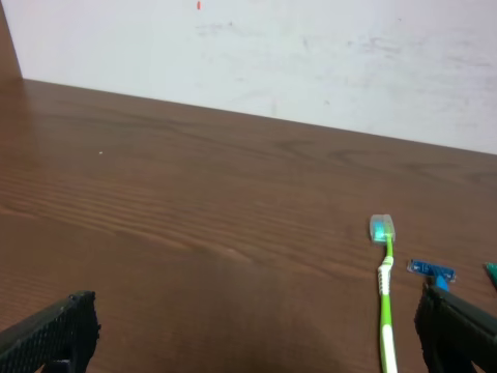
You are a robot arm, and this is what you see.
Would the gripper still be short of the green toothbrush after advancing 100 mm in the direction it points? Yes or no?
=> yes
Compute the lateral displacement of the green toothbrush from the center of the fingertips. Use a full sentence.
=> The lateral shift required before the jaws line up with the green toothbrush is 140 mm to the right.
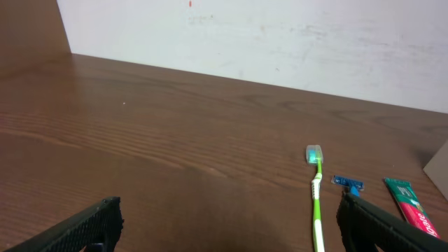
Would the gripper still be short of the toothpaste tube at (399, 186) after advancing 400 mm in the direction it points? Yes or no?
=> no
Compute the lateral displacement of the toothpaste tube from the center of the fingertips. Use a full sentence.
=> The lateral shift required before the jaws line up with the toothpaste tube is 247 mm to the right.
